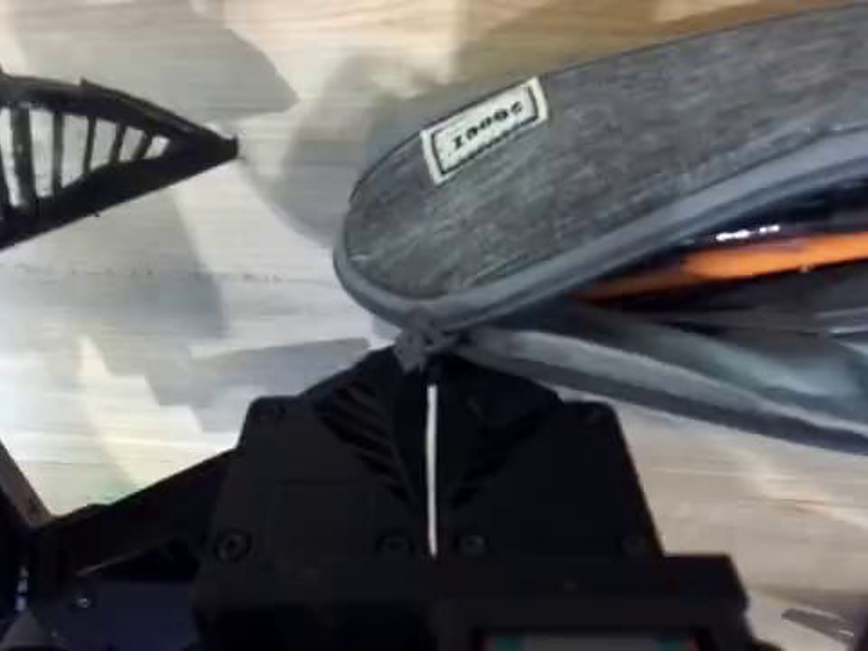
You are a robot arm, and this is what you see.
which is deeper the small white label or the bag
the small white label
